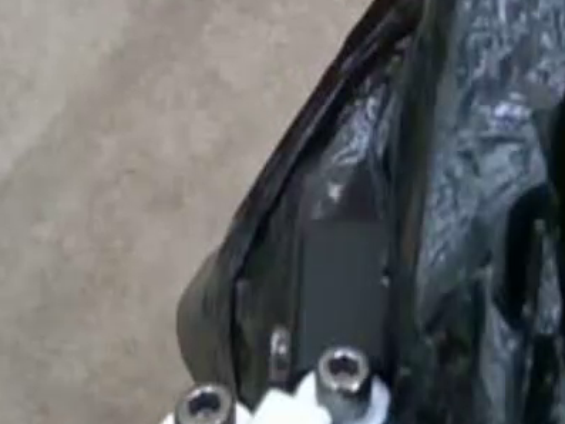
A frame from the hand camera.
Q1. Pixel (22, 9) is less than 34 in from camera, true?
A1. yes

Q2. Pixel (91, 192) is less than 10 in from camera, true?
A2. no

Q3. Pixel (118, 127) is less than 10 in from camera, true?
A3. no

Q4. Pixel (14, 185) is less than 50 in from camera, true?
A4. yes

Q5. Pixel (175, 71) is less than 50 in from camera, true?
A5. yes

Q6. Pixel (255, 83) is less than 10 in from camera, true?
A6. no

